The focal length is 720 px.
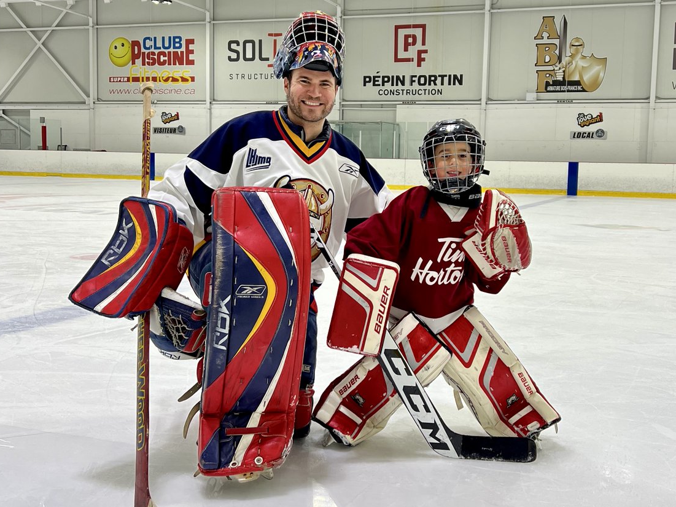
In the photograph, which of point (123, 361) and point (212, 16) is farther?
point (212, 16)

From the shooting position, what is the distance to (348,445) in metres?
1.66

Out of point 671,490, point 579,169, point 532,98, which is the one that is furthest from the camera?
point 532,98

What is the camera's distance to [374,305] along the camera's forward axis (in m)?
1.49

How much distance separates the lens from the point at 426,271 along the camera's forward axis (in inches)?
67.8

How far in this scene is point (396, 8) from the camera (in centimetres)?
1519

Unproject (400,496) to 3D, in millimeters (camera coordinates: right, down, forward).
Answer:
(118, 463, 1375)

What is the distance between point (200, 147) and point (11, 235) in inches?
160

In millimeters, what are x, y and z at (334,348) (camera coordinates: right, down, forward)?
(-6, 195, 1490)

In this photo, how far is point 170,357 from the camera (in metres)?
1.54

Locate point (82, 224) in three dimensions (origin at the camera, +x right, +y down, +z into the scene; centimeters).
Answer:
(-216, -24, 614)

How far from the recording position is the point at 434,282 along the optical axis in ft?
5.66

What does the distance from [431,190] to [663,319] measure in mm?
1724

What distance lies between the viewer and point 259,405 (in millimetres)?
1345

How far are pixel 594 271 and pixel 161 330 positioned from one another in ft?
11.2

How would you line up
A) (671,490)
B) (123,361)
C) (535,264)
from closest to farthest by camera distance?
(671,490) → (123,361) → (535,264)

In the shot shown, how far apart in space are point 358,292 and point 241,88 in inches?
604

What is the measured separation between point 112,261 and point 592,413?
4.25ft

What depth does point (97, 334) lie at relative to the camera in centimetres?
259

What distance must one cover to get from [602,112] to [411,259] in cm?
1361

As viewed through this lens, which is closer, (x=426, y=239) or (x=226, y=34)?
(x=426, y=239)

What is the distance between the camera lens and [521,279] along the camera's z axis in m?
3.93

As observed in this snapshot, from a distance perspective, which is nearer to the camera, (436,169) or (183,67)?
(436,169)
